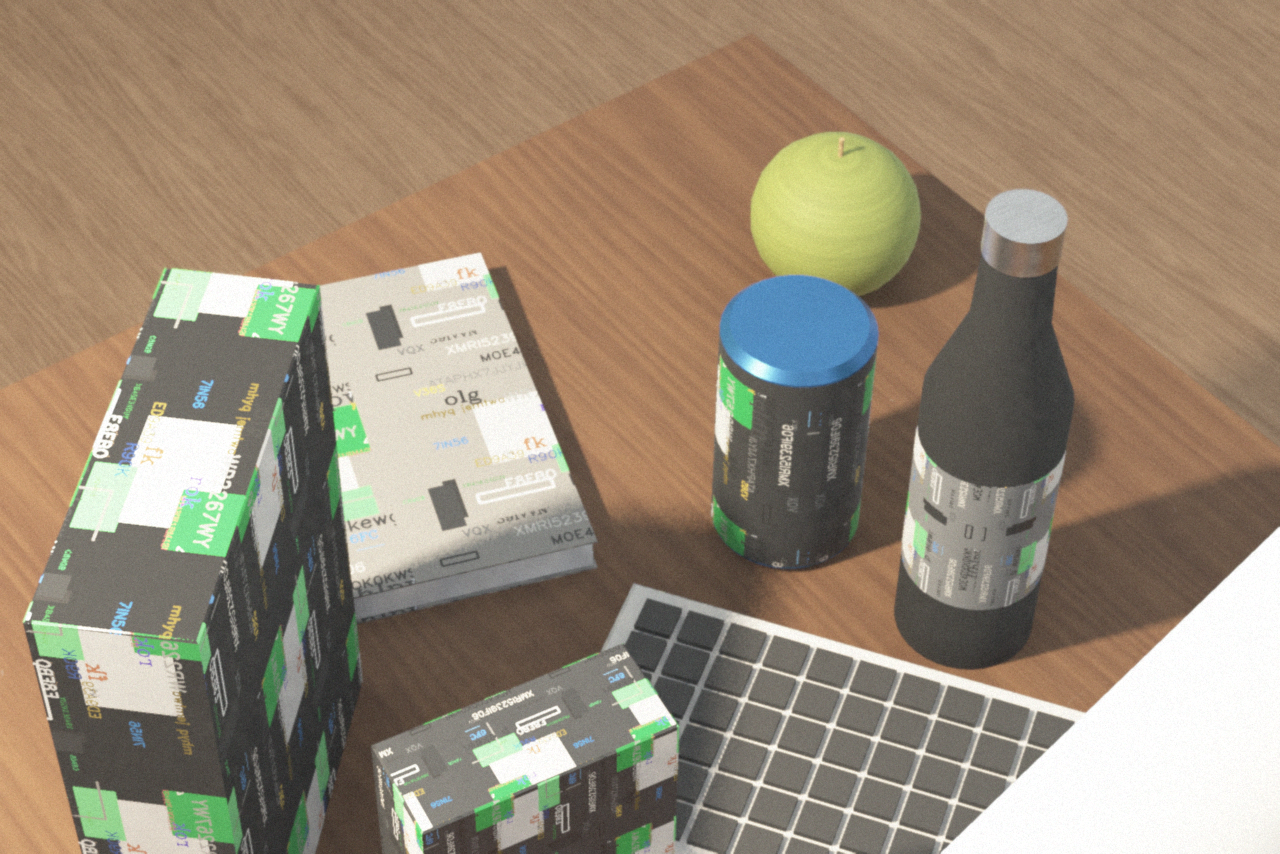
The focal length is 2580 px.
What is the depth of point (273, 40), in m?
2.709
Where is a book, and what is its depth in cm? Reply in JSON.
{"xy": [443, 444], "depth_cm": 116.1}
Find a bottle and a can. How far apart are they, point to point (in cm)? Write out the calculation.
Bottle: at (989, 451), depth: about 100.1 cm
Can: at (792, 419), depth: about 106.3 cm
Offset across the image: about 7.4 cm
Depth offset = 106.3 - 100.1 = 6.2 cm
Distance = sqrt(offset across the image^2 + depth offset^2) = sqrt(7.4^2 + 6.2^2) = 9.7 cm
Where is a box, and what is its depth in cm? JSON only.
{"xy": [205, 585], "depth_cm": 82.5}
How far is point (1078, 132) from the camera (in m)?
2.620
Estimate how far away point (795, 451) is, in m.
1.077
